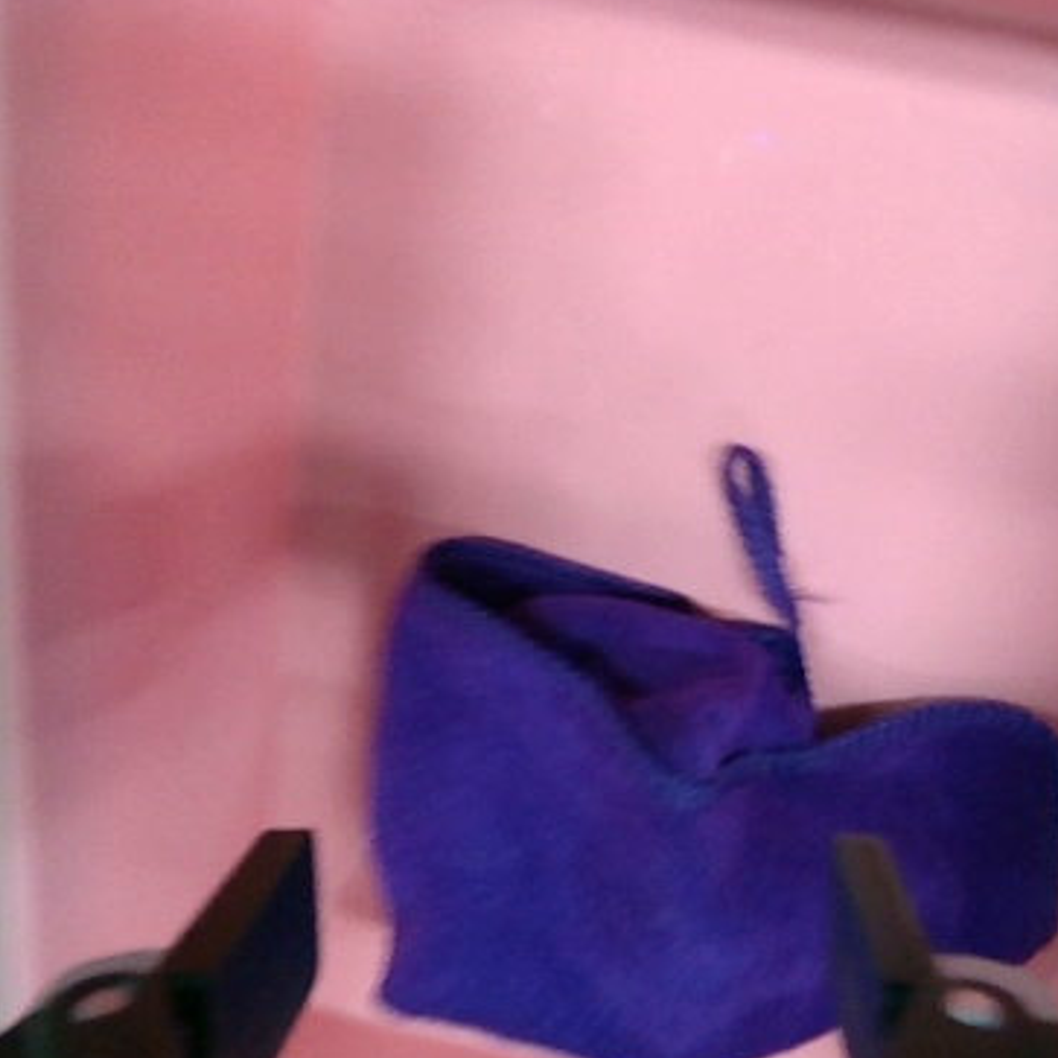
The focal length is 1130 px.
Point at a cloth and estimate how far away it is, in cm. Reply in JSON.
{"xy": [680, 832], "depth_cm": 24.4}
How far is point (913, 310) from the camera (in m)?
0.247
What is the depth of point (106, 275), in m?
0.182
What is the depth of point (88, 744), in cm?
20.7
